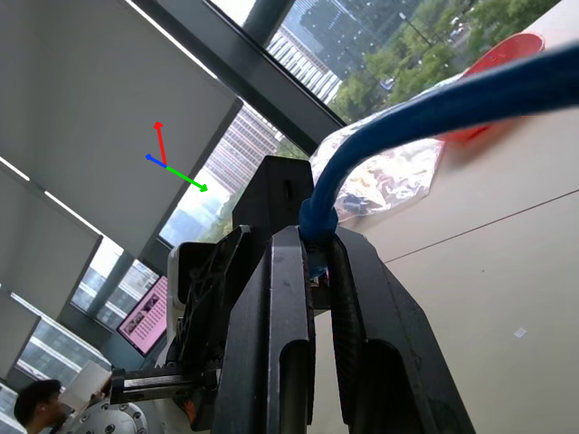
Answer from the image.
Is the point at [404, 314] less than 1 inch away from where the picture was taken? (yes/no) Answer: No
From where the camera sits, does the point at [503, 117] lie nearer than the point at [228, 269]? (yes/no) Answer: Yes
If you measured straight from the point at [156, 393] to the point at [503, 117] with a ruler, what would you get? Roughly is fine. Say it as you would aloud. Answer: Seven inches
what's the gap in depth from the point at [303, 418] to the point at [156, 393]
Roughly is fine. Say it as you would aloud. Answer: Four inches
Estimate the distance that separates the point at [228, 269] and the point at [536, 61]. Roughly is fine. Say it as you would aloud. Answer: Five inches
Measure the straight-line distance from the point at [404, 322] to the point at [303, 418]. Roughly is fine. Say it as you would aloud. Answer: One inch
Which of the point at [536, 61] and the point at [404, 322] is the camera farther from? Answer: The point at [404, 322]
